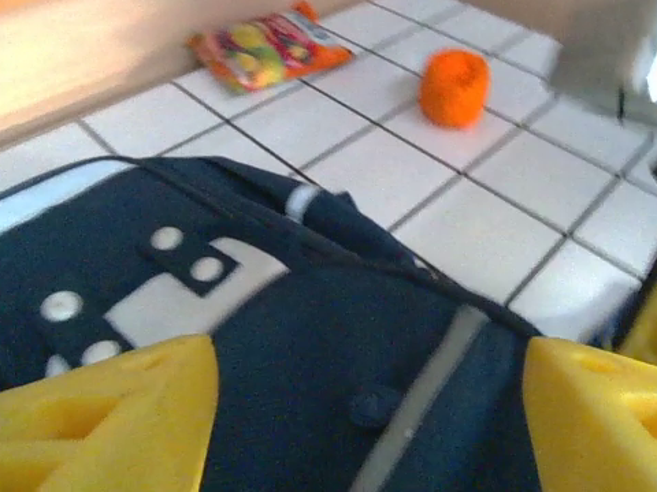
### How big is the snack packet seen at (258,53) along its longest side, in cm?
Approximately 13.2 cm

### At what distance from the camera does the snack packet seen at (258,53) appear, in cm?
Approximately 55.0 cm

